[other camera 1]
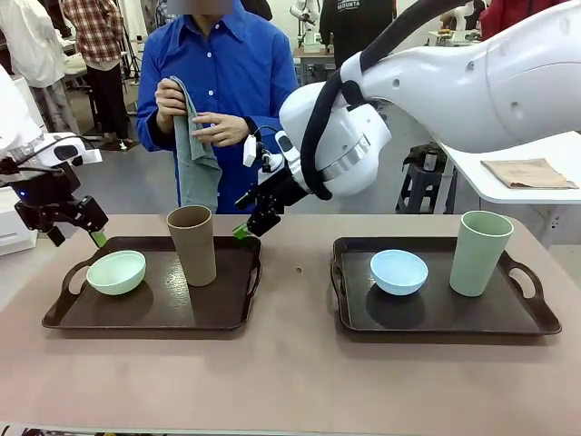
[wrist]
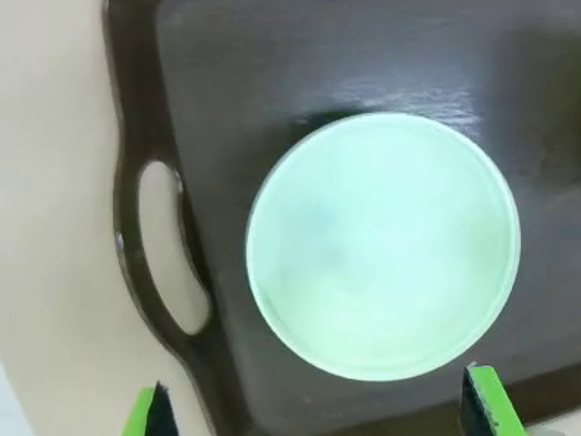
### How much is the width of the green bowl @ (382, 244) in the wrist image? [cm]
11.6

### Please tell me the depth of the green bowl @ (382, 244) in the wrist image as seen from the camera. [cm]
26.2

